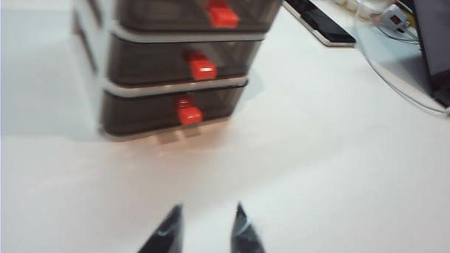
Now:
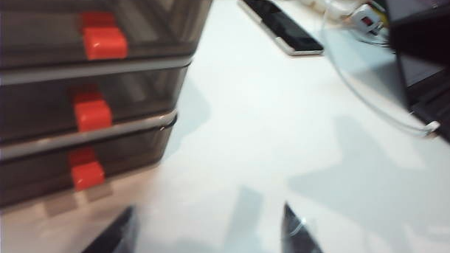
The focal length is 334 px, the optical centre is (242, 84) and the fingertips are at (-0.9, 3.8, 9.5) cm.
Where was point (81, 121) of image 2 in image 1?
[197, 72]
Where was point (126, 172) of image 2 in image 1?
[207, 120]
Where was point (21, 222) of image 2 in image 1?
[142, 145]
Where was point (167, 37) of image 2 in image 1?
[248, 18]
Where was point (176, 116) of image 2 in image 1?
[247, 81]
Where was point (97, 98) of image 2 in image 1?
[204, 58]
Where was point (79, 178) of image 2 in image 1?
[189, 116]
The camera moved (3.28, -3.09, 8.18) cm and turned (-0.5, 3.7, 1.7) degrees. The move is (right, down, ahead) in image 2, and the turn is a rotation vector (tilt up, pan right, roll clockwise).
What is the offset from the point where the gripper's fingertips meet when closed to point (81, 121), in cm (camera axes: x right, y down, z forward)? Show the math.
In image 1: (197, 72)
Lens distortion: small
With the camera's turn undone = (197, 72) rotated by (0.5, -3.7, -1.7) degrees = (174, 71)
Shift in x = 174 − 81 = 93 px
Pixels from centre = 174 − 242 = -68 px
Depth = (focal length × move right − pixels from centre × move ahead) / shift = (334 × 3.28 − (-68) × 8.18) / 93 = (1095.52 − (-556.24)) / 93 = 1651.76 / 93 = 17.8 cm
Right of the camera = (x − centre x) × depth / focal length = (81 − 242) × 17.8 / 334 = -8.6 cm
Down from the camera = (y − centre y) × depth / focal length = (121 − 84) × 17.8 / 334 = 2.0 cm
From the fingertips = (right, down, depth) − fingertips = (-8.6, 2.0, 17.8) − (-0.9, 3.8, 9.5) = (-7.7, -1.8, 8.3) cm
Would the fingertips close on that exact spot? no
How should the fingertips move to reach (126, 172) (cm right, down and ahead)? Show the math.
In image 1: (207, 120)
Lens distortion: small
With the camera's turn undone = (207, 120) rotated by (0.5, -3.7, -1.7) degrees = (186, 119)
Shift in x = 186 − 126 = 60 px
Pixels from centre = 186 − 242 = -56 px
Depth = (focal length × move right − pixels from centre × move ahead) / shift = (334 × 3.28 − (-56) × 8.18) / 60 = (1095.52 − (-458.08)) / 60 = 1553.6 / 60 = 25.9 cm
Right of the camera = (x − centre x) × depth / focal length = (126 − 242) × 25.9 / 334 = -9.0 cm
Down from the camera = (y − centre y) × depth / focal length = (172 − 84) × 25.9 / 334 = 6.8 cm
From the fingertips = (right, down, depth) − fingertips = (-9.0, 6.8, 25.9) − (-0.9, 3.8, 9.5) = (-8.1, 3.0, 16.4) cm
Would the fingertips close on that exact spot? no
